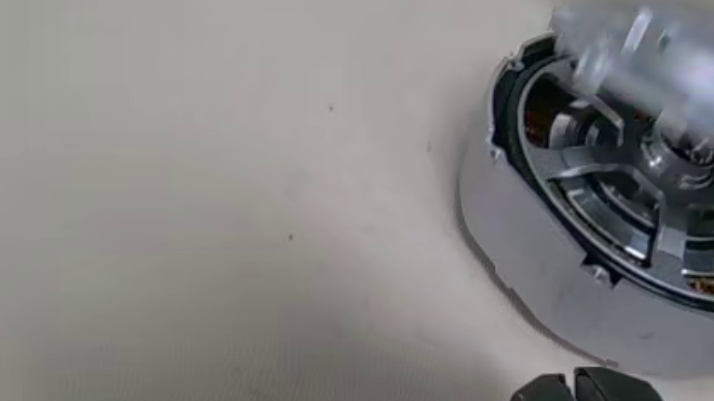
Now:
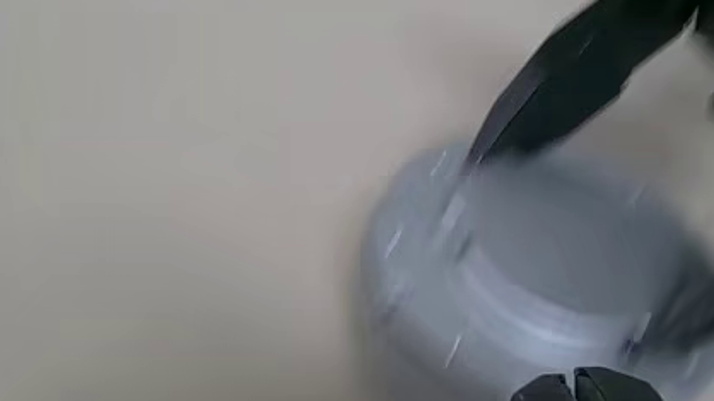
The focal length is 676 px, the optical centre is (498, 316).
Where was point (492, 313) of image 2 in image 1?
moved
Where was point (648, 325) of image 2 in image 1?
moved
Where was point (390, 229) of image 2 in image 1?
moved
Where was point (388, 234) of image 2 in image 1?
moved
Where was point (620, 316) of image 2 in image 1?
moved
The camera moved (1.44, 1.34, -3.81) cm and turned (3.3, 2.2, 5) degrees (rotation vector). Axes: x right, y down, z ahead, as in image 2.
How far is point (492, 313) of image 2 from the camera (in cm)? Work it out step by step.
Same point in image 1: it moved, so can't triangulate
Depth: about 15.9 cm
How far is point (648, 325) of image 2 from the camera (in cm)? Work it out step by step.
Same point in image 1: it moved, so can't triangulate
Depth: about 16.3 cm
